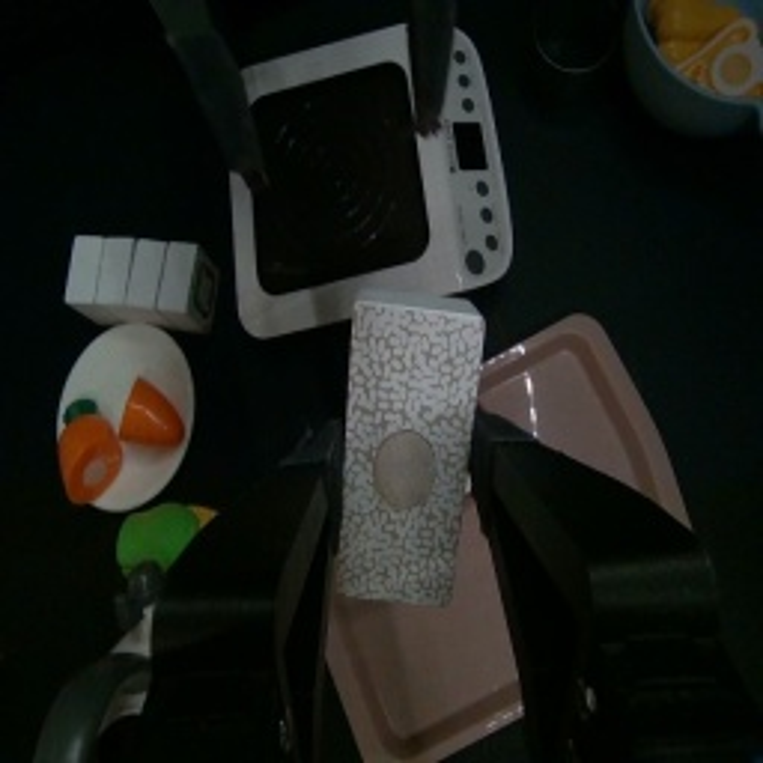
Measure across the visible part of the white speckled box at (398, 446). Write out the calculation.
Real span ≈ 3.3 cm
Edge pixels: (347, 443), (466, 451)
Span in the image = √((466 − 347)² + (451 − 443)²) = 119 px
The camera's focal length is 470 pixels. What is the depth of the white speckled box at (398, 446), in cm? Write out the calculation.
Depth = focal length × real span ÷ span in the image = 470 × 3.3 ÷ 119 = 13.0 cm
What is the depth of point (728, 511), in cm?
30.5
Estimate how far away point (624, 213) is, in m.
0.353
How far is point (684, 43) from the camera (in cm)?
35.8
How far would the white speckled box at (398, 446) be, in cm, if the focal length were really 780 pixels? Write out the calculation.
Depth = focal length × real span ÷ span in the image = 780 × 3.3 ÷ 119 = 21.6 cm
